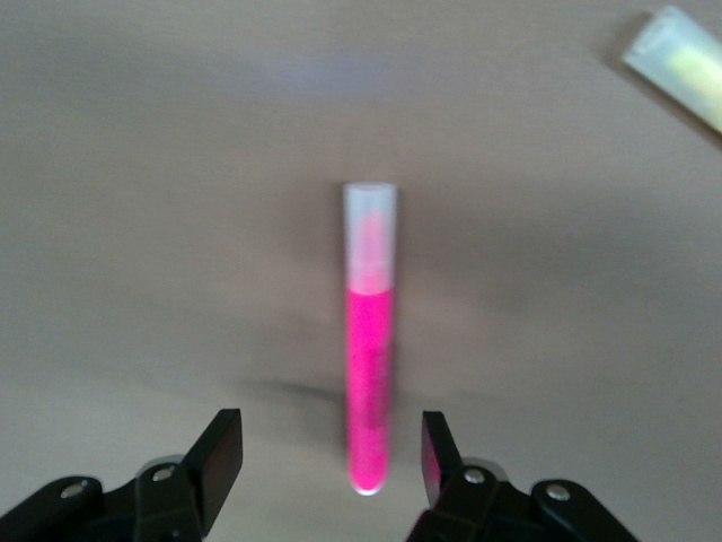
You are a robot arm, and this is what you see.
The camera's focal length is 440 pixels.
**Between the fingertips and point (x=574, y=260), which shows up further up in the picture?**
point (x=574, y=260)

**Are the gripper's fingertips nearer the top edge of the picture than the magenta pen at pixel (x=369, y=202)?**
no

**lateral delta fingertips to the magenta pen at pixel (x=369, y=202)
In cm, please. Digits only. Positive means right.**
+1.3

